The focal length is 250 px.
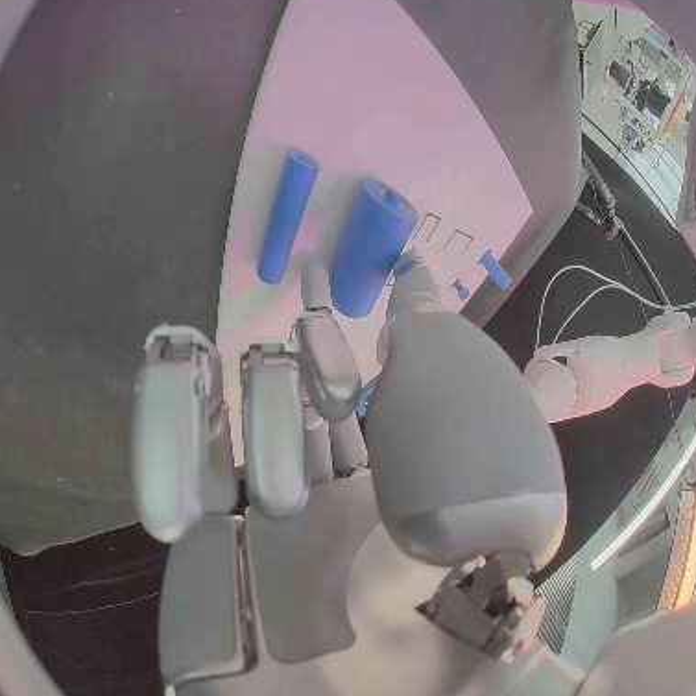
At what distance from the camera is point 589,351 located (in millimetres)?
306

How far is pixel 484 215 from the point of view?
0.690ft

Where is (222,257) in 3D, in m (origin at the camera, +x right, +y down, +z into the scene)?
(-0.063, -0.035, 0.113)

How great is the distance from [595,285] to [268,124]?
2.761 ft

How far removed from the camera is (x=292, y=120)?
0.08m

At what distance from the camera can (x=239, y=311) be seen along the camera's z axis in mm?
138

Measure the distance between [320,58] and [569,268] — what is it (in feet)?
2.64

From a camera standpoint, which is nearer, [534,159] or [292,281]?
[292,281]

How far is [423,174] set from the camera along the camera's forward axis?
0.14 meters

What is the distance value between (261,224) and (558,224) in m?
0.69

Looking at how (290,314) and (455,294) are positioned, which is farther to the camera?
(455,294)

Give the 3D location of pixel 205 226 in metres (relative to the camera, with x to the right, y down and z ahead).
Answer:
(-0.065, -0.042, 0.097)

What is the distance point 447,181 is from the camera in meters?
0.15

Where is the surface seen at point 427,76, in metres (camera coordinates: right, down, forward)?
(0.038, -0.109, 0.091)

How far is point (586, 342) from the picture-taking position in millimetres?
320

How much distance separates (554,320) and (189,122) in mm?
854

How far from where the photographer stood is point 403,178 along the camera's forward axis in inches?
5.18

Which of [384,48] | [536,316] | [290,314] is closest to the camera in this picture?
[384,48]

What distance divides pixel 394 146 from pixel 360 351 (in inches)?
7.02

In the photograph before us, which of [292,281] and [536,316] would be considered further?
[536,316]

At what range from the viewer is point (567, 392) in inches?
12.43

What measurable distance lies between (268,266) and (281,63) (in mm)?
73

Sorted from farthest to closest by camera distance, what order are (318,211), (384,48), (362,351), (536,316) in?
(536,316)
(362,351)
(318,211)
(384,48)
